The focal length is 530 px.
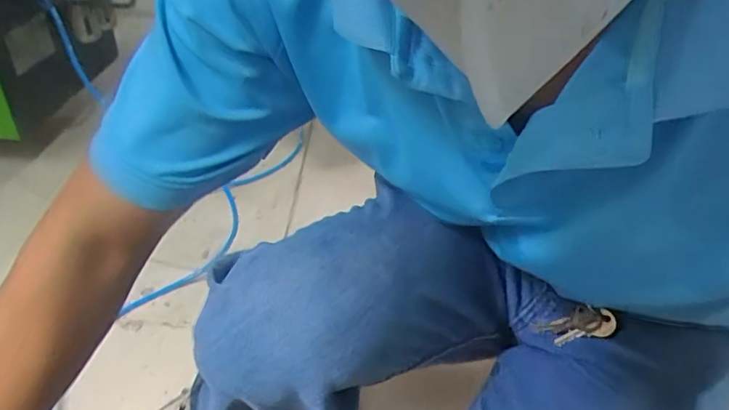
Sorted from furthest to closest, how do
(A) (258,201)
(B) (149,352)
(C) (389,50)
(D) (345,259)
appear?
(A) (258,201) → (B) (149,352) → (D) (345,259) → (C) (389,50)

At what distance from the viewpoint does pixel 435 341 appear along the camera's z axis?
388 mm

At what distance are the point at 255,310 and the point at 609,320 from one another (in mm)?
295

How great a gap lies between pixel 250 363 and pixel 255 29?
194 millimetres

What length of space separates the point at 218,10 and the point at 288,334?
0.189 metres

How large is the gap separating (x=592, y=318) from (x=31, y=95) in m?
1.120

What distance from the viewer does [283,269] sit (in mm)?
306

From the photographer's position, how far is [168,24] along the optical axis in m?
0.329

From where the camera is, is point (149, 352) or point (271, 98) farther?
point (149, 352)

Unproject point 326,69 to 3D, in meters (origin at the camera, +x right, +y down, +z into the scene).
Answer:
(-0.024, -0.084, 0.329)

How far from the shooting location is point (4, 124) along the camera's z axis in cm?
113.3

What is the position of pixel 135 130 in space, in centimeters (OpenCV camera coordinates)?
(-15.0, -4.9, 34.8)

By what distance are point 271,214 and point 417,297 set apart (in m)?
0.806

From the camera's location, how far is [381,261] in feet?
1.098

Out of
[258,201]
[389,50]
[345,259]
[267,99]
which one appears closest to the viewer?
[389,50]

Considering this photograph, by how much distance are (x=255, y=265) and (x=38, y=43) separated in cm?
110.1

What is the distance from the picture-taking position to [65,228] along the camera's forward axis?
0.382 m

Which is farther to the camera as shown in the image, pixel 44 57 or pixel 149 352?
pixel 44 57

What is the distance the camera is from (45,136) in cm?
110.7

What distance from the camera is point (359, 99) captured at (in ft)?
1.109

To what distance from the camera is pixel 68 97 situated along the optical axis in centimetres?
120.1

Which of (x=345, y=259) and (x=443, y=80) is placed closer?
(x=443, y=80)

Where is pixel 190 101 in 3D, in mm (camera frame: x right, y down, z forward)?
(-112, -67, 342)
